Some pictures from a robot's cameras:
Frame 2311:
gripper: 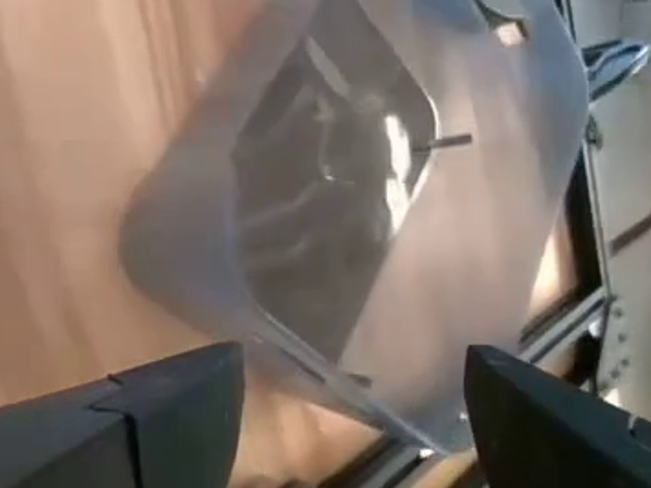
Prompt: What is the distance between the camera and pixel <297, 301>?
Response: About 267 mm from the camera.

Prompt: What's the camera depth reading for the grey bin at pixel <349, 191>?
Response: 287 mm from the camera.

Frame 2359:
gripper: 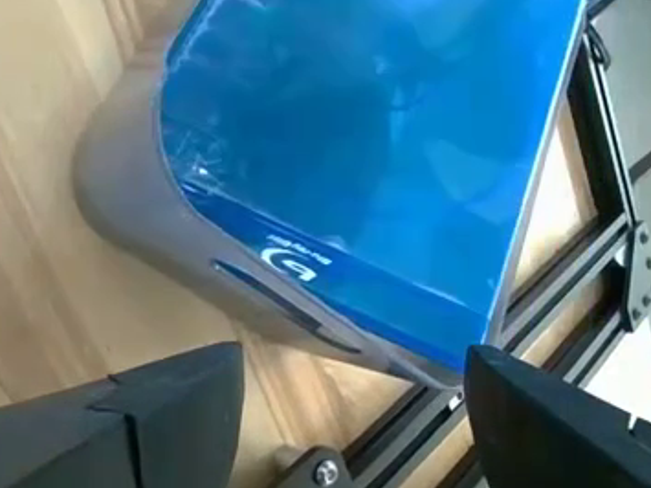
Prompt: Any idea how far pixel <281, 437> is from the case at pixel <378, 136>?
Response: Around 130 mm, point to point.

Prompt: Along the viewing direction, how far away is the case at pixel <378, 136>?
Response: Roughly 202 mm.

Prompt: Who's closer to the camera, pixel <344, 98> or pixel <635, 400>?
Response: Going with pixel <344, 98>.

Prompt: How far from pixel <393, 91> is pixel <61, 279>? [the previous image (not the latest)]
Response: I'd say 189 mm.

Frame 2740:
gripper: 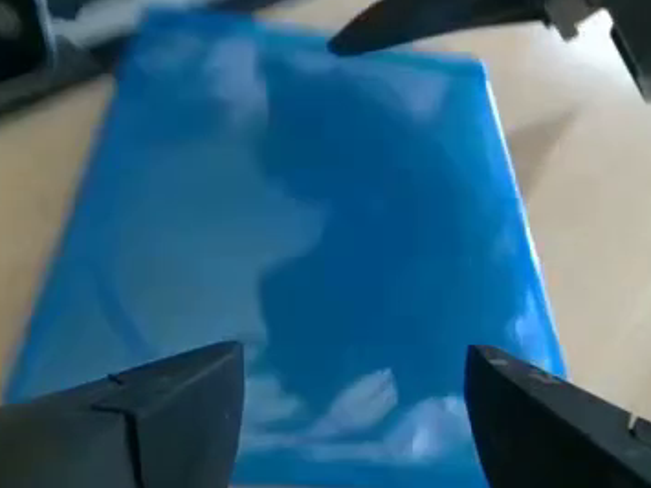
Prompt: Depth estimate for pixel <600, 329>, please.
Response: Around 184 mm.

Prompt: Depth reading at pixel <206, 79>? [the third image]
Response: Approximately 215 mm.

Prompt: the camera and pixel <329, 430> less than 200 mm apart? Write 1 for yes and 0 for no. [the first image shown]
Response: 0

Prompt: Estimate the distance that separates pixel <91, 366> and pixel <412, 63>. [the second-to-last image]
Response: Straight line: 152 mm.

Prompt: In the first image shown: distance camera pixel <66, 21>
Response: 201 mm or so.

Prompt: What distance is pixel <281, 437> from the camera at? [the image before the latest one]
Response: Depth: 246 mm.

